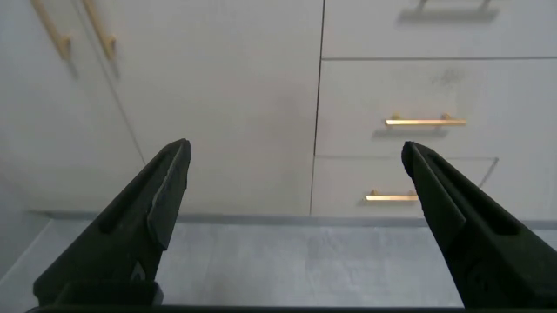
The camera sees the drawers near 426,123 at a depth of 22.7 in.
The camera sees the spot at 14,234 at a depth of 31.1 in.
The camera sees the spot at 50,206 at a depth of 34.3 in.
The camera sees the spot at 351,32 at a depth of 18.6 in.
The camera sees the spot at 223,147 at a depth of 26.2 in.
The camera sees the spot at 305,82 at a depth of 21.2 in.
